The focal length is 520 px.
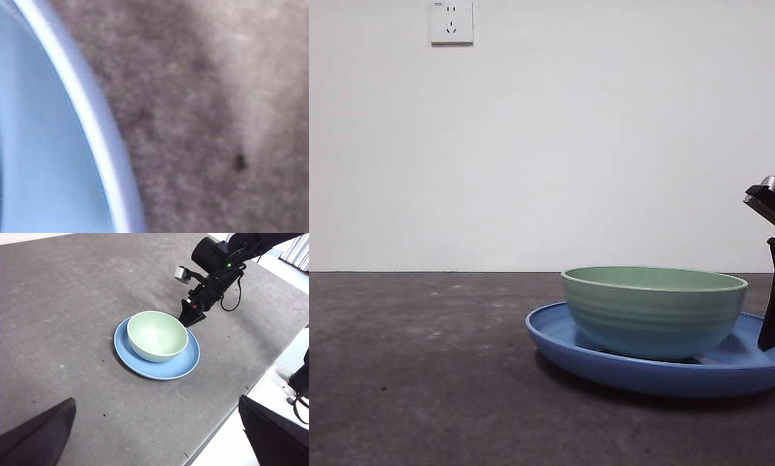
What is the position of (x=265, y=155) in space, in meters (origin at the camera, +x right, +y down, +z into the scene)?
(0.023, 0.008, 0.109)

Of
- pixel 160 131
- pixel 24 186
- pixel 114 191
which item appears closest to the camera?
pixel 114 191

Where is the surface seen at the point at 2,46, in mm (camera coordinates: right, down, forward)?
(-39, -18, 136)

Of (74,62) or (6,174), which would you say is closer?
(74,62)

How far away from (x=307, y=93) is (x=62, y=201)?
2.66 inches

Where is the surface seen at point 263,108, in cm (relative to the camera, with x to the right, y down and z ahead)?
(2.2, -0.1, 10.8)

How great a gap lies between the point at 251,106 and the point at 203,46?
0.016 metres

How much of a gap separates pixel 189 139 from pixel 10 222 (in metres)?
0.062

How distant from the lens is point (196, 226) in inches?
4.71

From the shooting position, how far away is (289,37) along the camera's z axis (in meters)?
0.103

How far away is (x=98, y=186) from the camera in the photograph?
12.7 cm

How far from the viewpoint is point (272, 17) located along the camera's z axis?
104 millimetres

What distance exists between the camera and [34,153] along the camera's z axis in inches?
5.42

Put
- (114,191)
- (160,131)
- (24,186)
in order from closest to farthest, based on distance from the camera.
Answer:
(114,191)
(160,131)
(24,186)

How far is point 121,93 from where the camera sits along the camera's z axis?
0.413ft

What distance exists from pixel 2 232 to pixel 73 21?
64mm

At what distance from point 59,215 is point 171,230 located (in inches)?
1.24

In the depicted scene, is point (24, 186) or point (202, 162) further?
point (24, 186)

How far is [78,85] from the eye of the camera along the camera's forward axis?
0.101m

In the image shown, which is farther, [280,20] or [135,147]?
[135,147]

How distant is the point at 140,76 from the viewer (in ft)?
0.402

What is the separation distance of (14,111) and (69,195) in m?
0.027

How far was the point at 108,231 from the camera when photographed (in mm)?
127
